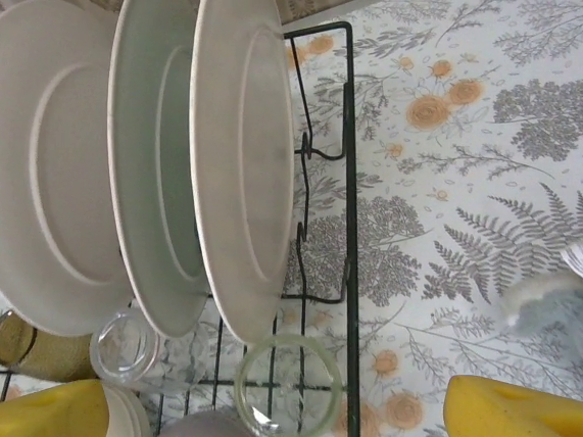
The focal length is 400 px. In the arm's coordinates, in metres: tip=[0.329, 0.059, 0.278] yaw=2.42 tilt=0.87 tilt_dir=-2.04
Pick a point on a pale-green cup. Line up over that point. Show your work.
Pale-green cup: pixel (288, 390)
Going straight down, the gripper lands at: (366, 405)
Offset right in the image ≈ -0.066 m
Offset up in the image ≈ 0.013 m
Image right, in the arm's axes = (cos(yaw), sin(yaw)) = (cos(2.42), sin(2.42)) = (-0.751, 0.661)
Image up, in the arm's axes = (-sin(yaw), cos(yaw)) = (-0.661, -0.751)
Move = offset right * image right + offset up * image up = -0.066 * (-0.751, 0.661) + 0.013 * (-0.661, -0.751) = (0.041, -0.053) m
Target = tip + move = (0.329, 0.059) + (0.041, -0.053) = (0.370, 0.006) m
Length of the move = sqrt(0.041^2 + (-0.053)^2) = 0.067 m
Lined up already (within 0.02 m)? 0.067 >= 0.02, so no
